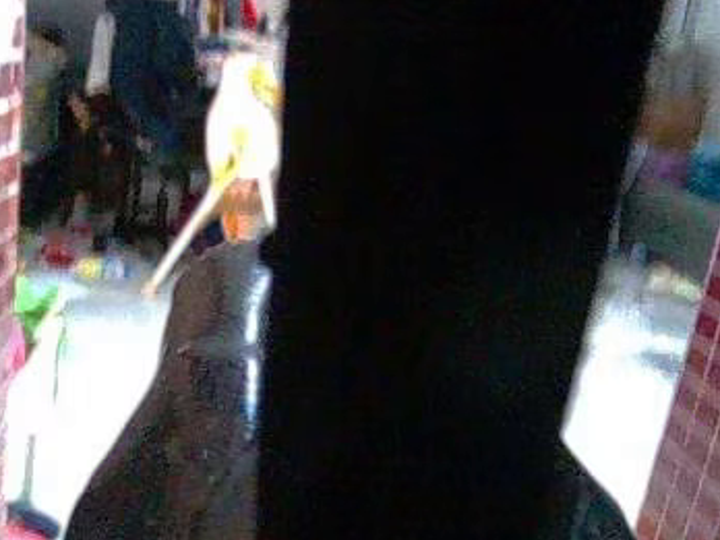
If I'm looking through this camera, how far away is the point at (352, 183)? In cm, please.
6cm
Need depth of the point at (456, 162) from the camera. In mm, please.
59mm
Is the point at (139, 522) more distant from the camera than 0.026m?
yep
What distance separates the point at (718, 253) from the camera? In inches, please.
43in
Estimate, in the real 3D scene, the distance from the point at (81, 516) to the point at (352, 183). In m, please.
0.04m
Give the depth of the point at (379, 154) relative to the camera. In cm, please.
6cm
